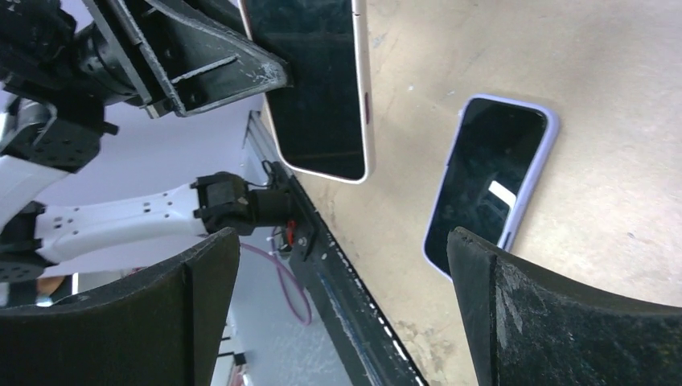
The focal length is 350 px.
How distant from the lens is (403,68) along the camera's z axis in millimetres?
359

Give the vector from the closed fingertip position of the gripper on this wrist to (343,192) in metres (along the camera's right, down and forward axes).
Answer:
(-0.004, -0.024, 0.314)

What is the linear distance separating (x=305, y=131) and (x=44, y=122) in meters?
0.23

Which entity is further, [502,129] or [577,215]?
[502,129]

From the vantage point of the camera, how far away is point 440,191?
305 millimetres

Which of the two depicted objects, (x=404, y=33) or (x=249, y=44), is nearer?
(x=249, y=44)

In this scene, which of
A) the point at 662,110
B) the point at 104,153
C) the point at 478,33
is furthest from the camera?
the point at 104,153

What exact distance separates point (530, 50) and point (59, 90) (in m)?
0.36

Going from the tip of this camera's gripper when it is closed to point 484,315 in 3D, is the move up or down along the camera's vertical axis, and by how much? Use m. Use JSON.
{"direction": "down", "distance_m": 0.022}

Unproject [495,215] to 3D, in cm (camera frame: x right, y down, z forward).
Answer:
(10.9, 1.2, 25.8)

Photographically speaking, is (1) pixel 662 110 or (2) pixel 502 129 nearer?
(1) pixel 662 110

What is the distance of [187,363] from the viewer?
10.0cm

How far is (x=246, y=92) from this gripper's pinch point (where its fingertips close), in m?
0.12

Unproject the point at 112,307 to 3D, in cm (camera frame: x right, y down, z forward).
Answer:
(-4.7, 2.2, 6.9)

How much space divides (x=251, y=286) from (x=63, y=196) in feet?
1.37

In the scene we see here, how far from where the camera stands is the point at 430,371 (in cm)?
33.5

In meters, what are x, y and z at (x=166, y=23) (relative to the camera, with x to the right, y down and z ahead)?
(-0.110, -0.107, 0.210)

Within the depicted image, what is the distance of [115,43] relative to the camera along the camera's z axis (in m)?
0.21

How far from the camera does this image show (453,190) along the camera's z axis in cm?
29.1

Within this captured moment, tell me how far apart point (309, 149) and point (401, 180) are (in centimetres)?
15.6

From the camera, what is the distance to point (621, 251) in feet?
0.66

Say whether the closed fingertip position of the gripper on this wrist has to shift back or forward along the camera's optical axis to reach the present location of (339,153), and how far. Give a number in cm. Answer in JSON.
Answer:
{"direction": "forward", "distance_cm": 7.3}

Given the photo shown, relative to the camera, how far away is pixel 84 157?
1.038 ft

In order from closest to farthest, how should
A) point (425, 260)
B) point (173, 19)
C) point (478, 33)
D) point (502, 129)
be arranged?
point (173, 19) < point (502, 129) < point (478, 33) < point (425, 260)

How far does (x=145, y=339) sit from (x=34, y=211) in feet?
1.66

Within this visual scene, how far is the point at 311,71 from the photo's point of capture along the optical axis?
19.9 cm

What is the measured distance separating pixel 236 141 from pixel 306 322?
45.6cm
